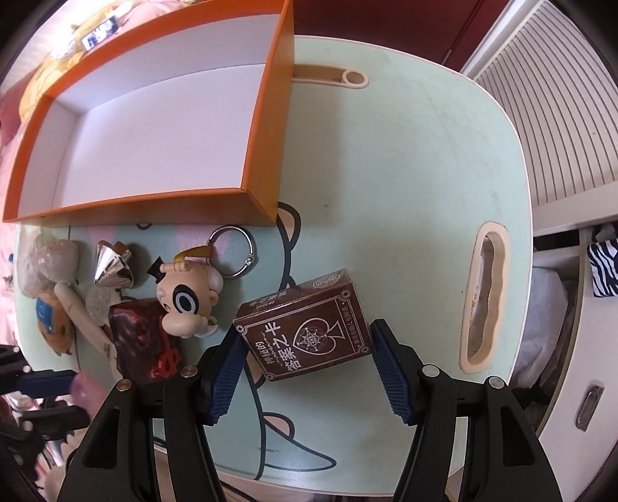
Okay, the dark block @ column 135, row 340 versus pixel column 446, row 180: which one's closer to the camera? the dark block @ column 135, row 340
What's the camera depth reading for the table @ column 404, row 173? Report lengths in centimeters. about 12.4 cm
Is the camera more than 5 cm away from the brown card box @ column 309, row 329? yes
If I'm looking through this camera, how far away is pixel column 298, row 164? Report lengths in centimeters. about 12.5 cm
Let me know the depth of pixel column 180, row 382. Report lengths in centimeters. about 7.0 cm
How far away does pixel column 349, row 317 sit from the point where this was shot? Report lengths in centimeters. about 9.9 cm
